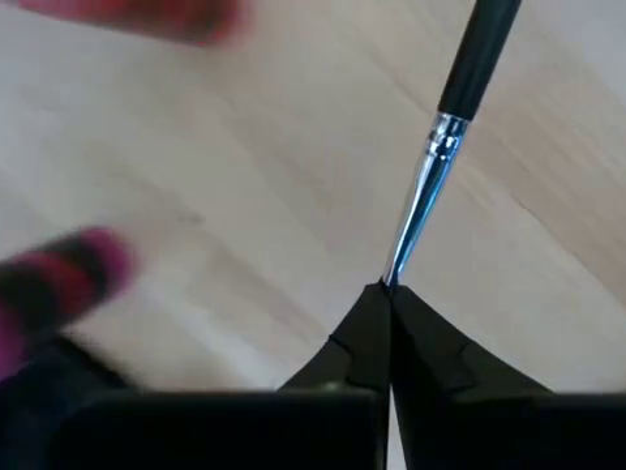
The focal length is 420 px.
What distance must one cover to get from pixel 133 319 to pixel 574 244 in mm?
196

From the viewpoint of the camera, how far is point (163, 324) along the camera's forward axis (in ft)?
0.68

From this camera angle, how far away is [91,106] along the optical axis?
17.8 centimetres

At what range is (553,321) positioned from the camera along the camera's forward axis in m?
0.17

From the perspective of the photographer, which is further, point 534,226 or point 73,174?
point 73,174

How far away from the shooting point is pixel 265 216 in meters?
0.18

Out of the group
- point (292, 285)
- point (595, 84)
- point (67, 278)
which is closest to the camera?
point (595, 84)

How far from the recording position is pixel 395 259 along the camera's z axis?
3.81 inches

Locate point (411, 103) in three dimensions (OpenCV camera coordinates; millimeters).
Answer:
(36, -48, 151)

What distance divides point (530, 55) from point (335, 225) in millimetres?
93

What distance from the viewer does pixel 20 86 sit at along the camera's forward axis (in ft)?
0.60

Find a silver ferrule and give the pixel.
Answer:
(437, 157)

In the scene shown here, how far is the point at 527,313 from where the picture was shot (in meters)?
0.17

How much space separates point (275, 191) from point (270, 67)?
4.7cm

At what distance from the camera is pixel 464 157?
0.15m

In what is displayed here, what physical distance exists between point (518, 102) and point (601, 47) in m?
0.03

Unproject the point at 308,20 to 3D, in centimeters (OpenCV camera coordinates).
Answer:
(-0.1, -7.6, 15.0)

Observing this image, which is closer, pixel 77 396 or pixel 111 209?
pixel 111 209
